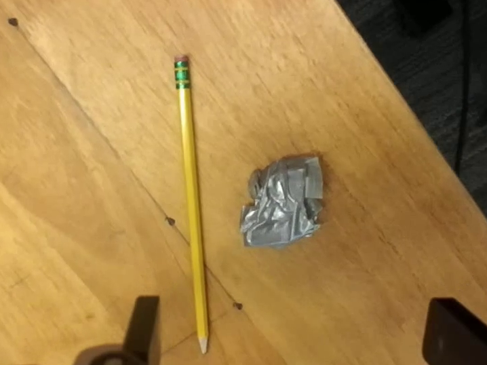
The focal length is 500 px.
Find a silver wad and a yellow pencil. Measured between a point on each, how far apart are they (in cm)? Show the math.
Silver wad: at (284, 185), depth ≈ 26.6 cm
Yellow pencil: at (182, 63), depth ≈ 27.0 cm
Gap in the image plane ≈ 8.6 cm
Depth gap = 27.0 - 26.6 = 0.4 cm
Straight-line distance = √(gap in the image plane² + depth gap²) = √(8.6² + 0.4²) = 8.6 cm
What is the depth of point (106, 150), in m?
0.300
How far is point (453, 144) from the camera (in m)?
1.099
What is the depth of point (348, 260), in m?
0.294
